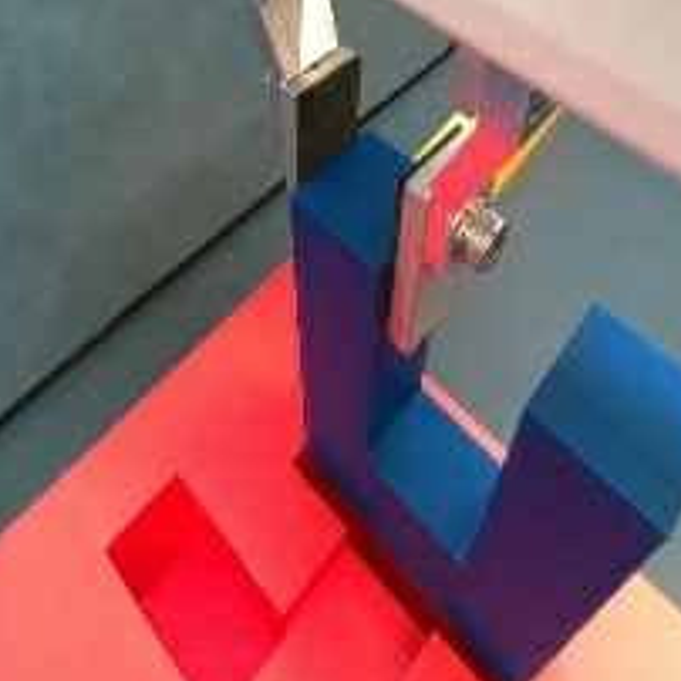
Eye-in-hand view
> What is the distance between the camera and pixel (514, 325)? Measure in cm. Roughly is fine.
32 cm
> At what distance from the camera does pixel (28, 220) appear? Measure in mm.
283 mm
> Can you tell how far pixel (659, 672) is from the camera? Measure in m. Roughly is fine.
0.17 m
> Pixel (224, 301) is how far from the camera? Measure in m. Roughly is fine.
0.33 m
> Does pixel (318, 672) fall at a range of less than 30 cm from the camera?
yes
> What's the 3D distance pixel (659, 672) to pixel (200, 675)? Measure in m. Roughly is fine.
0.17 m
